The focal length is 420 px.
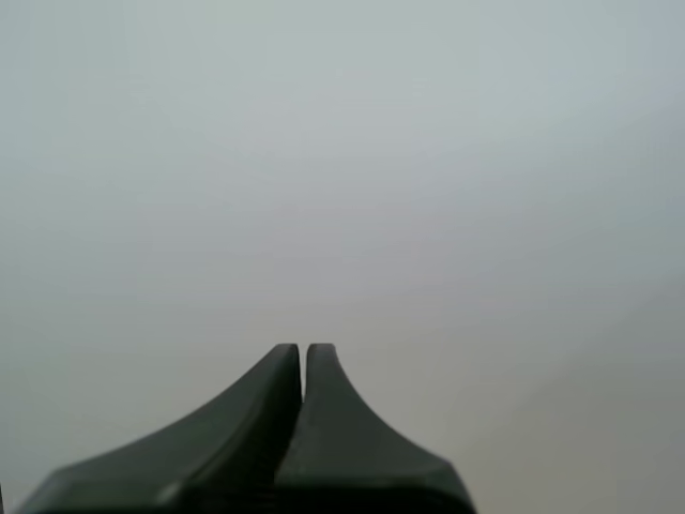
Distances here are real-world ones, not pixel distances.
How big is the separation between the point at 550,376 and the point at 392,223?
0.24 metres

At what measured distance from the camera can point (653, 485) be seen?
17.83 inches

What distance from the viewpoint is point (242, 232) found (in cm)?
44.5

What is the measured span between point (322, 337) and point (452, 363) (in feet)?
0.47

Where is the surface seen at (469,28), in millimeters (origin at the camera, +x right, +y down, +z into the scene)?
(115, -219, 397)

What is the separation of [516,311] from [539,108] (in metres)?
0.20

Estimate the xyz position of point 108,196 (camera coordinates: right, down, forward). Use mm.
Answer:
(-263, -65, 450)

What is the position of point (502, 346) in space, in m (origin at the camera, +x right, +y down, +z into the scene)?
(0.163, 0.097, 0.445)

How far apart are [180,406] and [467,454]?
329 mm

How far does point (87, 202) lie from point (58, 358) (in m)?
0.18

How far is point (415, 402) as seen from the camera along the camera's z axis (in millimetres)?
456

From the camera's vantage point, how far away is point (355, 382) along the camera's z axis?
456mm

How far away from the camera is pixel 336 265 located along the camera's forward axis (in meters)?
0.44

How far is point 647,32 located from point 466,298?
30.3 centimetres

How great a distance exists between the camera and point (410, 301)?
441 mm

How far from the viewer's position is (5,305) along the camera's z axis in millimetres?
473

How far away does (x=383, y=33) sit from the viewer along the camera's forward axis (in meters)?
0.40

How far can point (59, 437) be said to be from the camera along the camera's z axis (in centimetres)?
48.8
